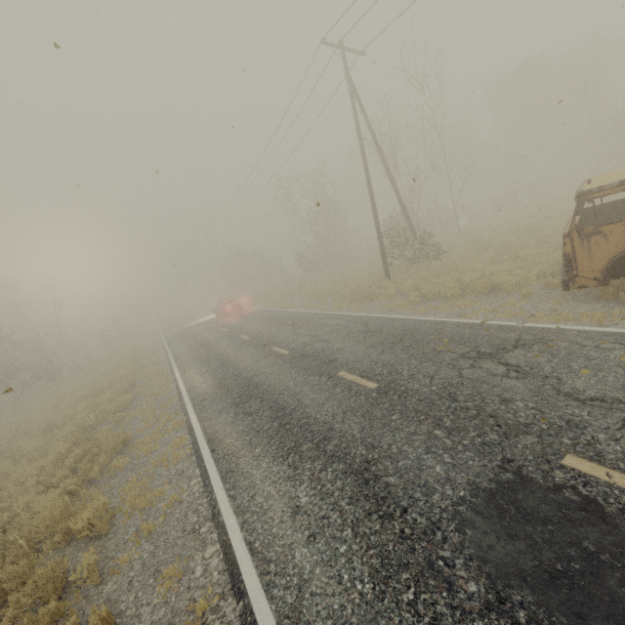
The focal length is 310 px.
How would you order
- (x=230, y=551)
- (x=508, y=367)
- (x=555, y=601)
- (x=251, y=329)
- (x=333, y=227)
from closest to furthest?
(x=555, y=601) → (x=230, y=551) → (x=508, y=367) → (x=251, y=329) → (x=333, y=227)

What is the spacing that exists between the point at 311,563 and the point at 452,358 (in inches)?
188

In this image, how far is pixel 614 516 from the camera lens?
2977 mm

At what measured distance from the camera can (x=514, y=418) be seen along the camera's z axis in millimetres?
4555

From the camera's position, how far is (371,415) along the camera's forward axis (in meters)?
5.89

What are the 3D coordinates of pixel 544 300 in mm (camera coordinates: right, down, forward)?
(6245, -329, 8414)

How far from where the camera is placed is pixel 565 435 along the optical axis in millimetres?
3988

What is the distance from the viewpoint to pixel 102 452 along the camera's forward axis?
949 cm

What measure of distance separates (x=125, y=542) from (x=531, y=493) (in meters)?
6.43

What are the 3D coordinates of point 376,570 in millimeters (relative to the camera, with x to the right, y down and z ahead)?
(686, 2769, 3350)

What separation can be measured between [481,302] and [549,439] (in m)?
6.61

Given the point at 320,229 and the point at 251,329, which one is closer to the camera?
the point at 251,329

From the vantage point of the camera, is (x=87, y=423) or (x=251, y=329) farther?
(x=251, y=329)

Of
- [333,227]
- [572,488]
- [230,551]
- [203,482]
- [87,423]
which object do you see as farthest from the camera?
[333,227]

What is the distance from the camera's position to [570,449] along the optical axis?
12.4 feet

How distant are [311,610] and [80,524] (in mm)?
4859

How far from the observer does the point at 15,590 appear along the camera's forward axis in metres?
5.28

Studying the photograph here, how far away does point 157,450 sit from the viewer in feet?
27.6

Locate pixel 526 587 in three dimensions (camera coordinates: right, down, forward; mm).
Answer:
(1878, 2409, 2738)

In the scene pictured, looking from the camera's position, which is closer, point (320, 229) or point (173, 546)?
point (173, 546)

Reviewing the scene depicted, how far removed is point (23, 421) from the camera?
642 inches

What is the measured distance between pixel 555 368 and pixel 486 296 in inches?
210
